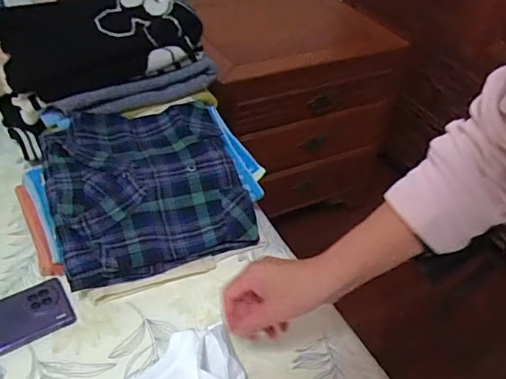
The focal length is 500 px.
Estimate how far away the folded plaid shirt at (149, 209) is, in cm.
71.1
